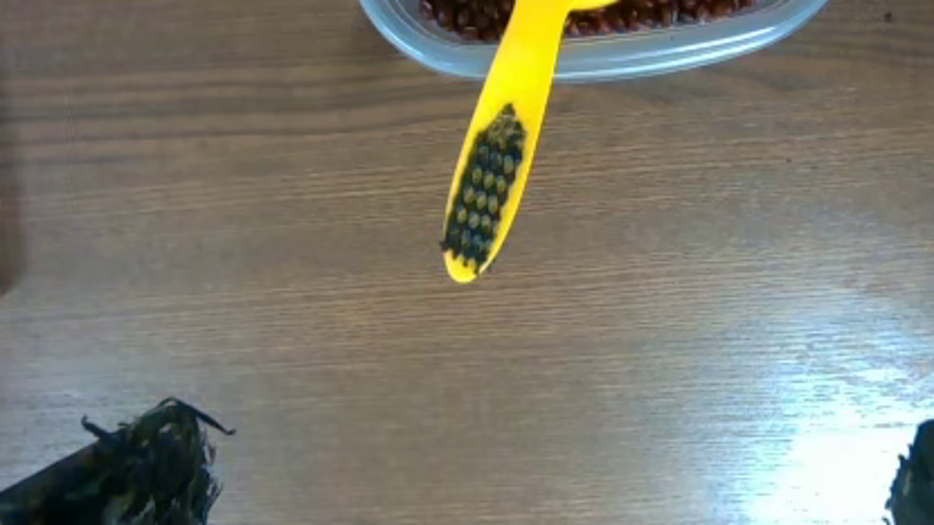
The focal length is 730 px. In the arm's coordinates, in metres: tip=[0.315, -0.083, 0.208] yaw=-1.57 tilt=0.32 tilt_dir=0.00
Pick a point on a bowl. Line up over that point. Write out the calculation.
Bowl: at (674, 48)
Going straight down, the gripper lands at: (563, 208)
Error right in the picture ~ 0.035 m
Error up in the picture ~ 0.061 m
Picture right, in the arm's axes = (cos(yaw), sin(yaw)) = (cos(-1.57), sin(-1.57)) = (0.001, -1.000)
Picture up, in the arm's axes = (-sin(yaw), cos(yaw)) = (1.000, 0.001)
Move = error right * picture right + error up * picture up = 0.035 * (0.001, -1.000) + 0.061 * (1.000, 0.001) = (0.061, -0.035) m
New position = tip + move = (0.315, -0.083) + (0.061, -0.035) = (0.376, -0.118) m
Length of the move = sqrt(0.061**2 + (-0.035)**2) = 0.070 m
Already lined up (within 0.02 m)? 0.070 >= 0.02, so no
